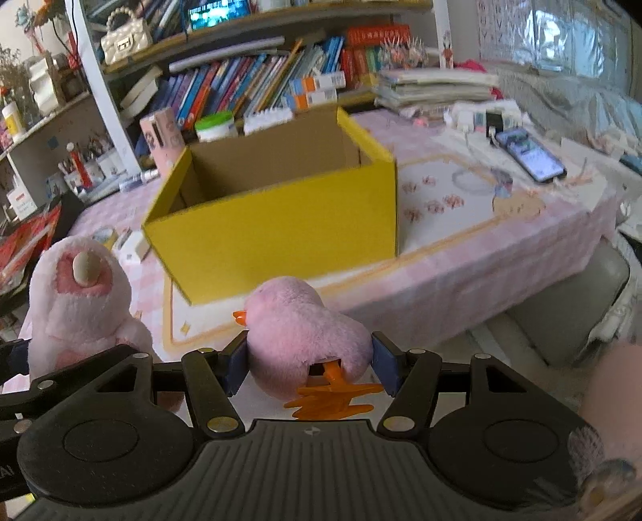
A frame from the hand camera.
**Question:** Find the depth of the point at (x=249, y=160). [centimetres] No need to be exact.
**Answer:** 43cm

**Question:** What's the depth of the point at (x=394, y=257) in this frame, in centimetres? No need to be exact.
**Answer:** 32cm

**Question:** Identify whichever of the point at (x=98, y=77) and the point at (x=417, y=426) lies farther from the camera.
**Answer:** the point at (x=98, y=77)

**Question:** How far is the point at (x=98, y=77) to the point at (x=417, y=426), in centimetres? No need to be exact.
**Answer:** 83cm

